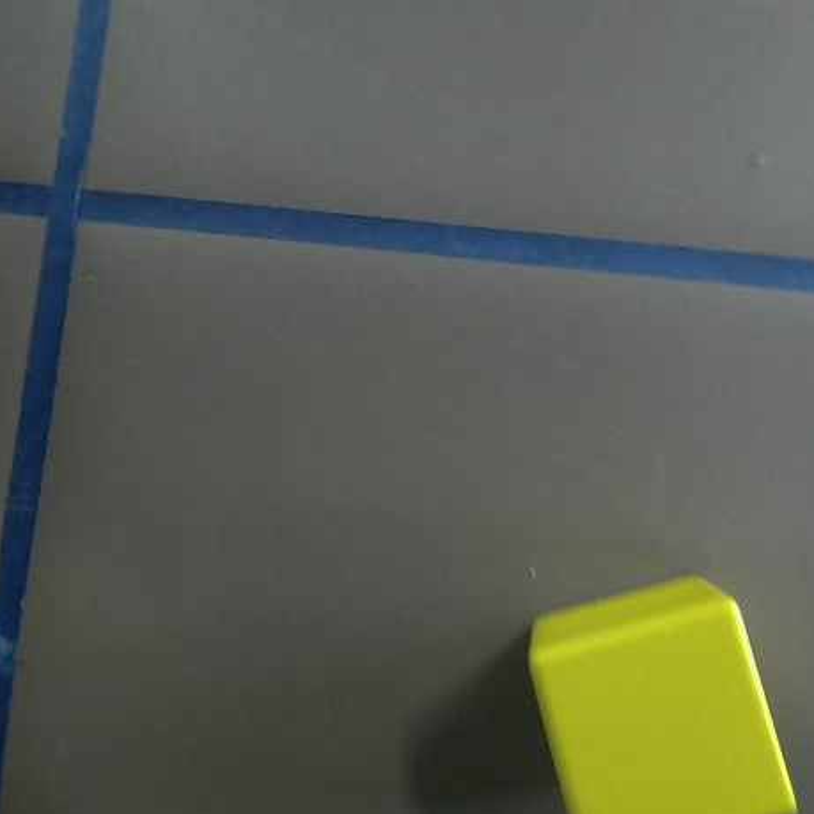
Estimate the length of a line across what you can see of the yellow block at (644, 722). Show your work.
Physical size ≈ 4.9 cm
Opposite edges: (552, 747), (761, 691)
Apparent size = sqrt((761 - 552)^2 + (747 - 691)^2) = 216 px
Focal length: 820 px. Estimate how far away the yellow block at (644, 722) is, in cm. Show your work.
Depth = focal length * physical size / apparent size = 820 * 4.9 / 216 = 18.6 cm
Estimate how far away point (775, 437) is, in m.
0.236
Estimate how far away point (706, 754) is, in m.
0.184
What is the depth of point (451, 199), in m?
0.244
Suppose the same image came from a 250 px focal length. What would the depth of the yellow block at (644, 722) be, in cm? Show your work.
Depth = focal length * physical size / apparent size = 250 * 4.9 / 216 = 5.7 cm
